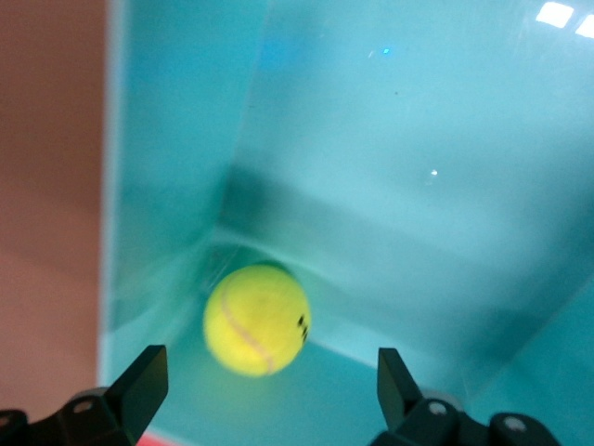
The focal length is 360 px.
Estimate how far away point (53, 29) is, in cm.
19.8
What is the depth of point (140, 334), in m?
0.195
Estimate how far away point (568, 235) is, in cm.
19.0
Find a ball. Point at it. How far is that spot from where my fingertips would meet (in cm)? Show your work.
Where the fingertips would meet: at (275, 355), depth: about 16.4 cm
Ball: at (256, 320), depth: about 20.4 cm
Ahead = object depth - fingertip depth = 20.4 - 16.4 = 4.0 cm
Right of the fingertips: about -1.3 cm
Down from the fingertips: about -0.6 cm
Straight-line distance = sqrt(ahead^2 + right^2 + down^2) = sqrt(4.0^2 + (-1.3)^2 + (-0.6)^2) = 4.2 cm
